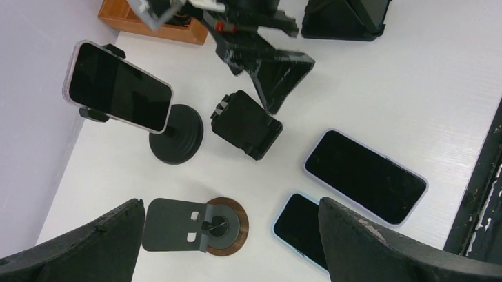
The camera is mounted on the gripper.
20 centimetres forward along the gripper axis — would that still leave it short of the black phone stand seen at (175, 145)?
Yes
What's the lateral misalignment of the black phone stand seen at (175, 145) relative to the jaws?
Left by 10.1 centimetres
